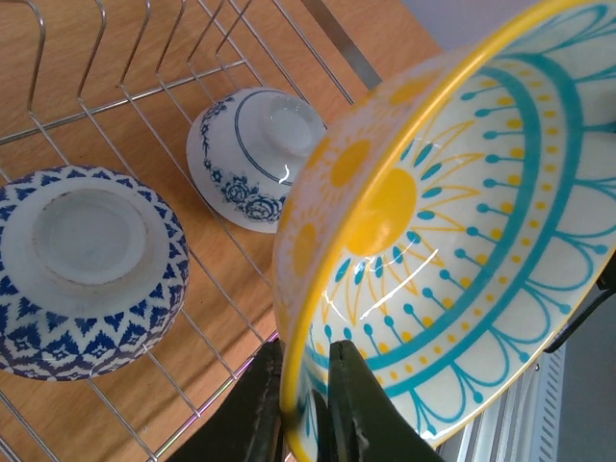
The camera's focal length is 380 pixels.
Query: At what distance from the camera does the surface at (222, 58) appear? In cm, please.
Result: 36cm
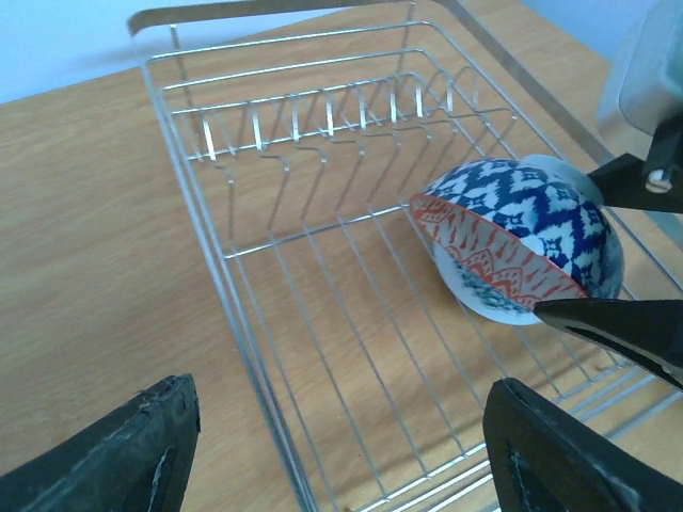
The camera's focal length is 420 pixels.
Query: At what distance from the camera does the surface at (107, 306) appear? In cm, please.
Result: 31cm
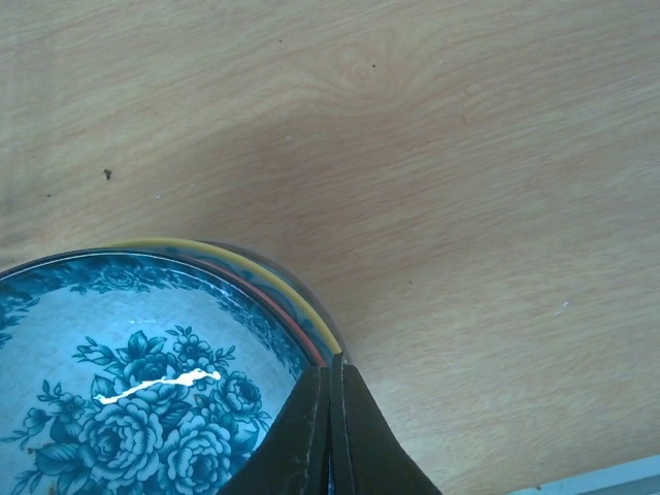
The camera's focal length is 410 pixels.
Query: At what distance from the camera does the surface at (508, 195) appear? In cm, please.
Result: 20cm
